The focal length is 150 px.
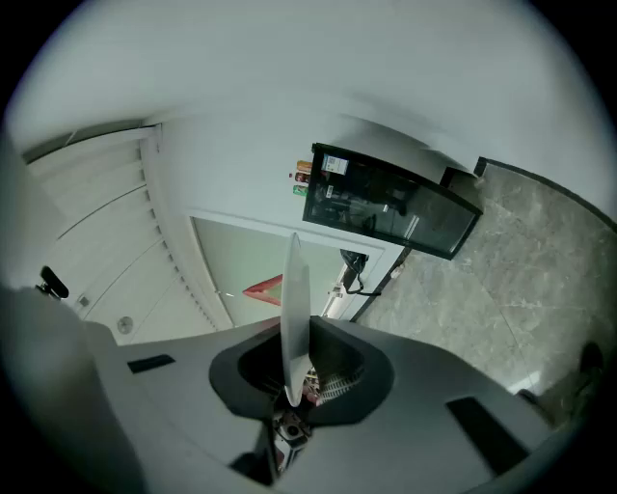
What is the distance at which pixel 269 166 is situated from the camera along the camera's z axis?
102.7 cm

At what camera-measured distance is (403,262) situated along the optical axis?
55.58 inches

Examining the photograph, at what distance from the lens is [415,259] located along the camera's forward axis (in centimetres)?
124.9

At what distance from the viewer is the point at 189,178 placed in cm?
112.8

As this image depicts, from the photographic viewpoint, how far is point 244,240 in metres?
1.68

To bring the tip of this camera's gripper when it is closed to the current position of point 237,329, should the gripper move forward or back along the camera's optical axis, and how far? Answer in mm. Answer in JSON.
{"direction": "back", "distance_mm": 30}

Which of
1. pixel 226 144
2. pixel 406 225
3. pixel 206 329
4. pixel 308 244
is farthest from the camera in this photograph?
pixel 206 329

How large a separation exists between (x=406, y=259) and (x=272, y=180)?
151.4 cm

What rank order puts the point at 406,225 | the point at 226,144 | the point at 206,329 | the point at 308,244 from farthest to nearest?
the point at 206,329 → the point at 308,244 → the point at 226,144 → the point at 406,225

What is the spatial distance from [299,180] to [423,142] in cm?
87.6

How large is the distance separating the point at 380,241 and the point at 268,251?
1.24 meters

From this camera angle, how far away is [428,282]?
3.320 ft

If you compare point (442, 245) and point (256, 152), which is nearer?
point (442, 245)

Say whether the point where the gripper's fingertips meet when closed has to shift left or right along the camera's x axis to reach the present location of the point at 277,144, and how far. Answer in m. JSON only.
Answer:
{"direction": "left", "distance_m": 0.220}

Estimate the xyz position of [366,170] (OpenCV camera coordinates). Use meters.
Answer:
(0.273, -0.358, 0.610)

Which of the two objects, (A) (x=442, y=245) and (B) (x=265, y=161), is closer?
(A) (x=442, y=245)

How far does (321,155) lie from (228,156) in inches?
34.56

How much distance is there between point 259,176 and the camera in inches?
42.53

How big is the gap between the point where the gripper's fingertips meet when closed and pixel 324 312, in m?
2.61

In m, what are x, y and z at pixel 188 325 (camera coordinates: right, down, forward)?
(-2.374, 1.564, 2.191)

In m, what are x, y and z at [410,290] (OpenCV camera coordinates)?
(0.991, 0.430, 1.220)

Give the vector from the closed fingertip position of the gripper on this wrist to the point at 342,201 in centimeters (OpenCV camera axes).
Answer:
(18.1, -28.4, 60.3)

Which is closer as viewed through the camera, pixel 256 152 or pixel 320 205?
pixel 320 205

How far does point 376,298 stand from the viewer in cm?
179.1

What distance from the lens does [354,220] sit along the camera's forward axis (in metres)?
0.76

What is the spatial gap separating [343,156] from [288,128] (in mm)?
572

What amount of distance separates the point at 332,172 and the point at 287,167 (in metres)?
0.53
